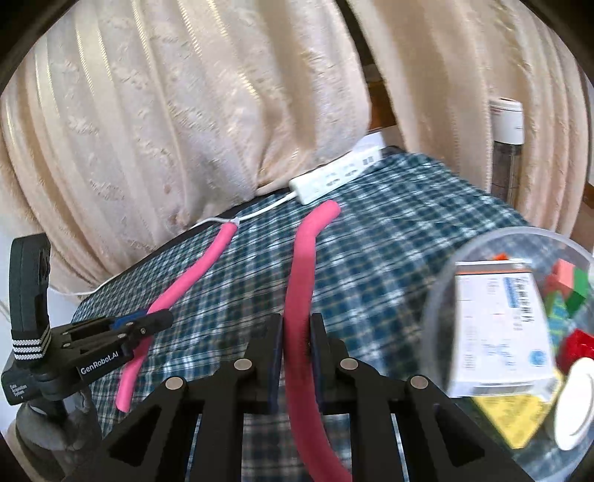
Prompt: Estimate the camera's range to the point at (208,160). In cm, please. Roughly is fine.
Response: Roughly 36 cm from the viewpoint.

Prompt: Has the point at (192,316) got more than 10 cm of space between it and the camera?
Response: yes

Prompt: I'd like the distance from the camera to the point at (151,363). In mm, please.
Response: 239 mm from the camera.

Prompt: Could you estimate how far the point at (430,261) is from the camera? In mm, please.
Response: 202 mm from the camera.

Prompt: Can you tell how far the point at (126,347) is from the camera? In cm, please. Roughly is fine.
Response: Estimated at 11 cm.

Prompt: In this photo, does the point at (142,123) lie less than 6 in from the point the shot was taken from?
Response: no

